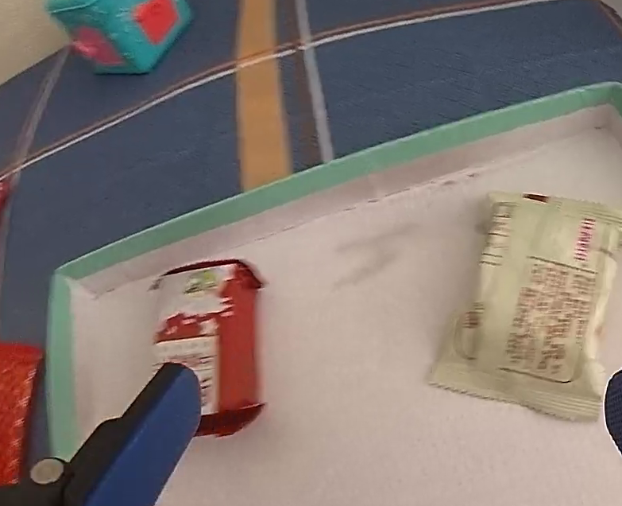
please estimate depth for the surface at column 241, row 97
[a] 0.28 metres [b] 0.62 metres
Answer:
[a] 0.28 metres
distance the surface at column 133, row 285 and the surface at column 458, row 166
[a] 0.17 metres [b] 0.04 metres [c] 0.02 metres [d] 0.08 metres
Answer:
[a] 0.17 metres
Camera distance of the surface at column 458, row 166?
[a] 0.42 metres [b] 0.83 metres [c] 0.22 metres
Answer:
[c] 0.22 metres
Measure the straight-line distance from the surface at column 425, row 424 to the surface at column 550, row 145.
[a] 0.14 metres [b] 0.56 metres [c] 0.28 metres
Answer:
[a] 0.14 metres
